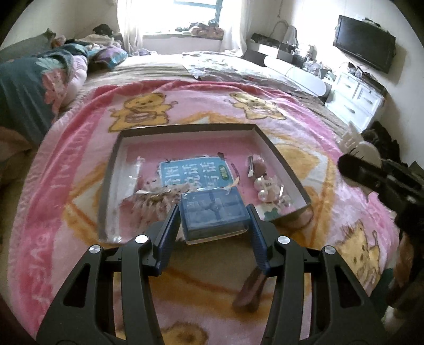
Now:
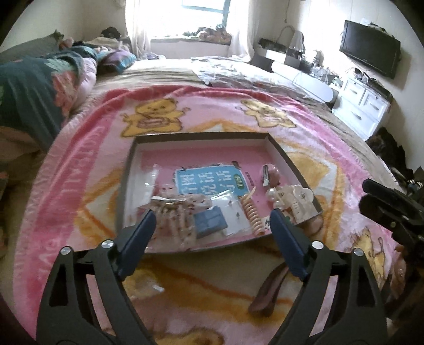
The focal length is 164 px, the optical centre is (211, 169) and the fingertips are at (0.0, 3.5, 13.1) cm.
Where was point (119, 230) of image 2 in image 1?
[101, 222]
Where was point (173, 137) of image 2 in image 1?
[158, 130]
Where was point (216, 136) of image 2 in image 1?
[202, 128]
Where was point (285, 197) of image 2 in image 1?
[271, 187]
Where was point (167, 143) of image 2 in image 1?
[152, 136]
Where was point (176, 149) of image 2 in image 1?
[161, 142]
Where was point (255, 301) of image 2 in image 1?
[239, 296]
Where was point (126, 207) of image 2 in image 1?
[109, 200]
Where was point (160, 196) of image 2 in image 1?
[145, 189]
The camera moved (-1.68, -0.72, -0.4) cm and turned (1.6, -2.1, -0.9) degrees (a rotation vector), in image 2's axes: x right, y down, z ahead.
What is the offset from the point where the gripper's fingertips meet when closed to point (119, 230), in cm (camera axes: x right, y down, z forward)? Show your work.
Match in image 1: (101, 222)
Lens distortion: too large to triangulate
Depth ≈ 16.7 cm
Right of the camera ≈ -11.3 cm
Down from the camera ≈ 7.5 cm
From the fingertips = (right, down, depth) - fingertips = (-11.3, 7.5, 16.7) - (0.0, 3.5, 13.1) = (-11.3, 4.0, 3.6) cm
Between the fingers? no
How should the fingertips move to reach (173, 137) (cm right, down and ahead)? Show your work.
Match in image 1: (158, 130)
Lens distortion: small
Corrected for the turn = (158, 130) rotated by (-1.6, 2.1, 0.9) degrees = (165, 134)
Parallax in x = 165 - 173 = -8 px, too small to triangulate
Depth ≈ 32.1 cm
Right of the camera ≈ -7.7 cm
Down from the camera ≈ -6.4 cm
From the fingertips = (right, down, depth) - fingertips = (-7.7, -6.4, 32.1) - (0.0, 3.5, 13.1) = (-7.7, -9.9, 19.0) cm
Between the fingers? no
